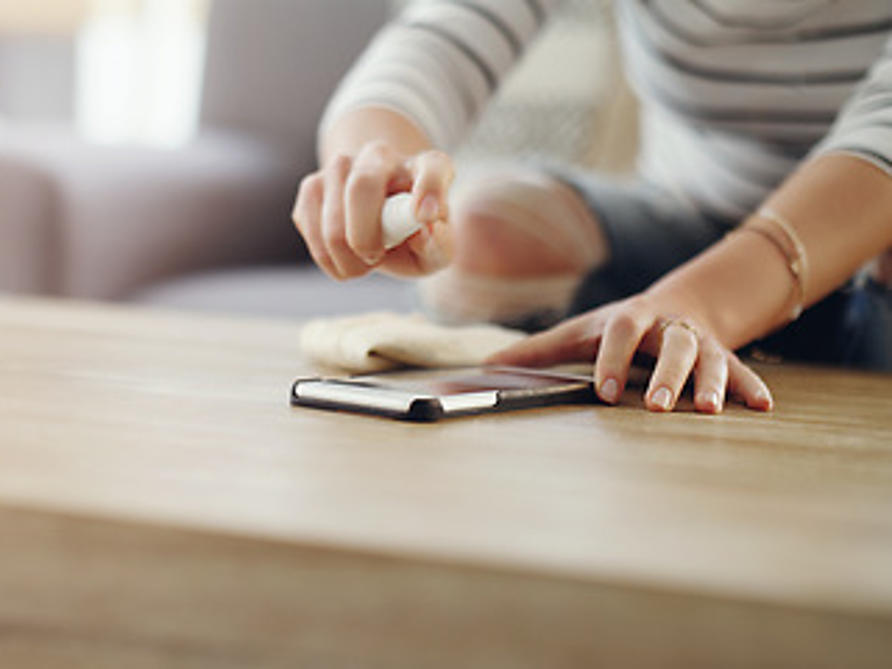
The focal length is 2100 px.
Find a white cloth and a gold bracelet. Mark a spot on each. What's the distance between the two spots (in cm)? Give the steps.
White cloth: pixel (400, 341), depth ~ 105.9 cm
Gold bracelet: pixel (784, 252), depth ~ 110.5 cm
Offset across the image ~ 21.1 cm
Depth offset = 110.5 - 105.9 = 4.6 cm
Total distance = sqrt(offset across the image**2 + depth offset**2) = sqrt(21.1**2 + 4.6**2) = 21.6 cm
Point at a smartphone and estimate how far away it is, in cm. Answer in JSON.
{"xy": [444, 391], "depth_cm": 93.7}
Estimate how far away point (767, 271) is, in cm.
109.6
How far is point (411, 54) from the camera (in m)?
1.311
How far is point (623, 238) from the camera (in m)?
1.407
